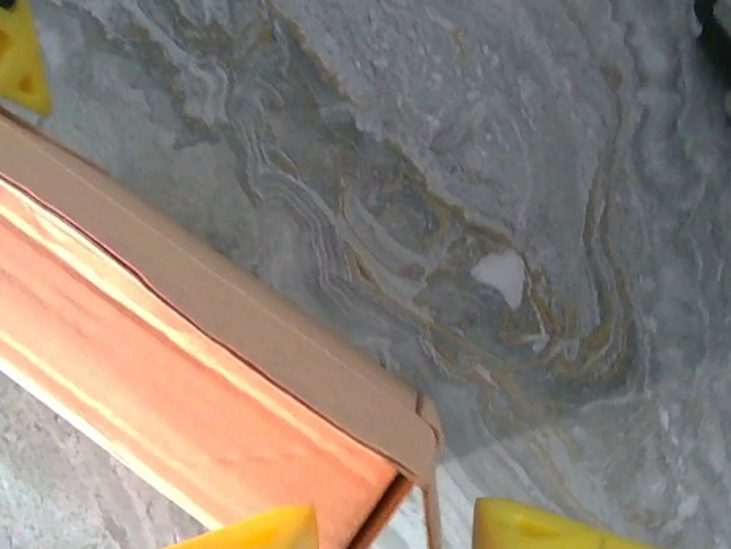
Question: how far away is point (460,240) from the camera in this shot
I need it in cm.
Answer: 23.1cm

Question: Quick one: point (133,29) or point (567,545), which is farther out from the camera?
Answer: point (133,29)

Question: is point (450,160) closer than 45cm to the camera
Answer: yes

